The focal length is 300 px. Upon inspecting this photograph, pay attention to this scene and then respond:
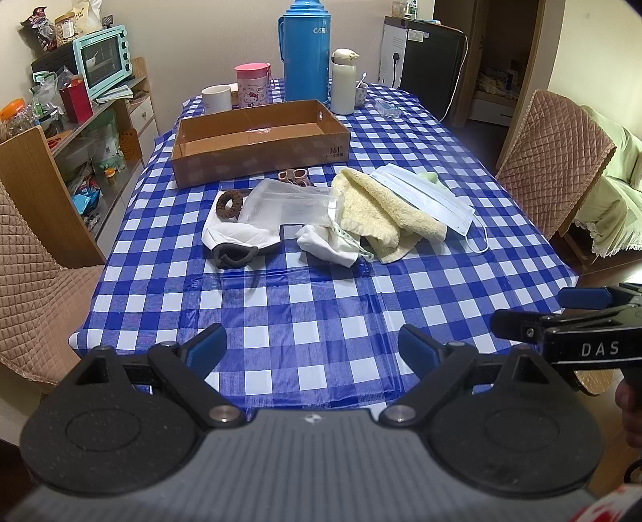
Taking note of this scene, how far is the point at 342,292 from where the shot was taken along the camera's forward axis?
369mm

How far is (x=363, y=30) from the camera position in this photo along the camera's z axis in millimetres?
1166

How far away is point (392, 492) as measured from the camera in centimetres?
3.7

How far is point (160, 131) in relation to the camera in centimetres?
143.2

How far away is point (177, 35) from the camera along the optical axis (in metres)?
1.06

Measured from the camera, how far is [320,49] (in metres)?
0.64

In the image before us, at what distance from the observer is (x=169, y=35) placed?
1045 mm

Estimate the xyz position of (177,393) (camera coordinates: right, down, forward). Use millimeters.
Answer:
(-35, 36, 66)

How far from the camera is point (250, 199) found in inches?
17.04

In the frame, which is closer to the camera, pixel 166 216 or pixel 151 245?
pixel 151 245

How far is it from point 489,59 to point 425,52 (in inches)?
109.44

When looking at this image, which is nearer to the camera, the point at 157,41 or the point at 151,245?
the point at 151,245

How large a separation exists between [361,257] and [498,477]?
37.6cm

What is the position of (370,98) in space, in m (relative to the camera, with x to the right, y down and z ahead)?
(0.192, -0.511, 0.879)

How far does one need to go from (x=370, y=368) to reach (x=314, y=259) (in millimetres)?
166

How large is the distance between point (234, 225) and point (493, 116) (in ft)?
12.04

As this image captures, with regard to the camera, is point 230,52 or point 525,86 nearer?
point 230,52
